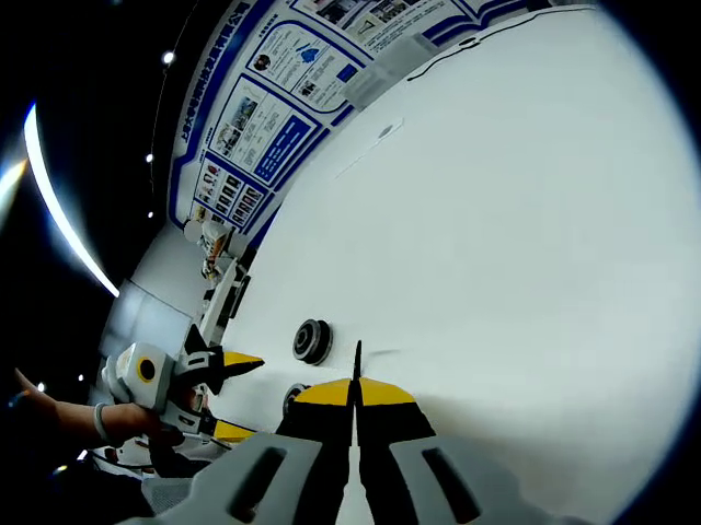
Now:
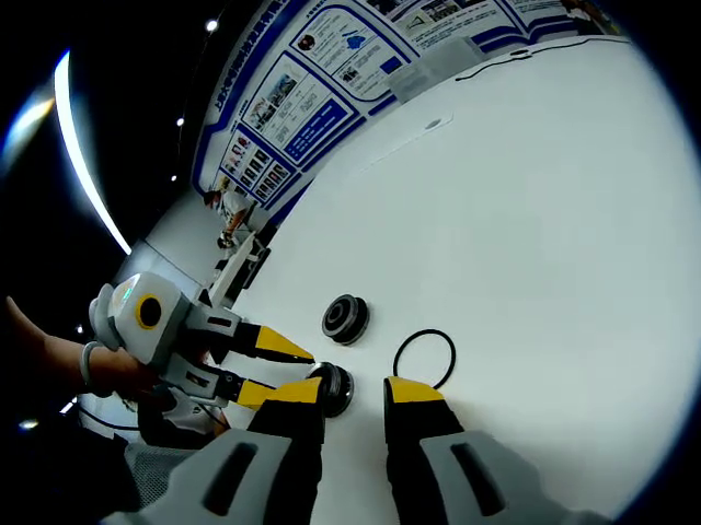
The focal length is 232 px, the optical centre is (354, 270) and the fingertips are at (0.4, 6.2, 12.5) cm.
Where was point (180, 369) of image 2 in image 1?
[174, 412]
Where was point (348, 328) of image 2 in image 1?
[314, 350]
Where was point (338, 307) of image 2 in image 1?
[304, 332]
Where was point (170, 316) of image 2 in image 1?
[161, 370]
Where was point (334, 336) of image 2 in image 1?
[303, 358]
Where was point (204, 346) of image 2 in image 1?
[192, 387]
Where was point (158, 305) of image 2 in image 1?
[151, 364]
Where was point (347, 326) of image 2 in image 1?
[312, 349]
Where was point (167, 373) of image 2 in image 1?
[165, 416]
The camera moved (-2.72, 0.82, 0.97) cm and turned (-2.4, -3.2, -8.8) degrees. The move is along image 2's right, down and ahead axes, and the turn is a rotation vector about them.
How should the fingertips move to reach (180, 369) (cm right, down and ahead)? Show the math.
In image 1: (174, 412)
Lens distortion: too large to triangulate
Depth by eye ≈ 13.9 cm
Right of the camera ≈ -14.5 cm
Down from the camera ≈ 8.2 cm
From the fingertips = (right, down, depth) - fingertips = (-14.5, 8.2, 13.9) - (0.4, 6.2, 12.5) = (-14.9, 2.0, 1.4) cm
Between the fingers? no
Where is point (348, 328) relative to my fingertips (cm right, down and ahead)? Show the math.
In image 1: (314, 350)
Lens distortion: too large to triangulate
Depth by eye ≈ 18.1 cm
Right of the camera = (x - centre x) * depth / focal length = (348 - 354) * 18.1 / 232 = -0.5 cm
Down from the camera = (y - centre y) * depth / focal length = (328 - 270) * 18.1 / 232 = 4.5 cm
From the fingertips = (right, down, depth) - fingertips = (-0.5, 4.5, 18.1) - (0.4, 6.2, 12.5) = (-0.9, -1.7, 5.6) cm
Between the fingers? no
